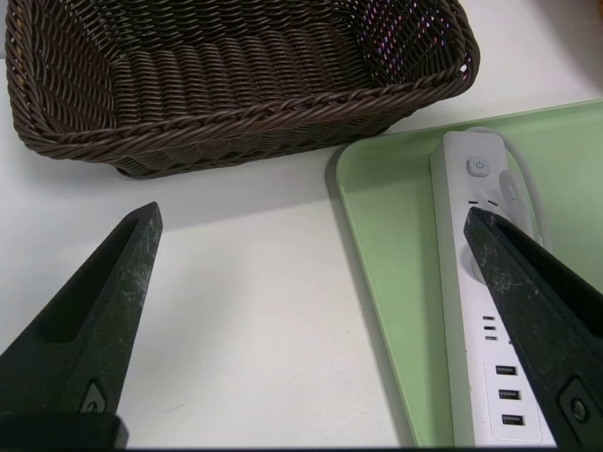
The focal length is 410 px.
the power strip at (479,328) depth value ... 26.8 centimeters
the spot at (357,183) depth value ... 34.2 centimeters
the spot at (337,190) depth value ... 34.3 centimeters
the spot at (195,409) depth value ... 26.8 centimeters
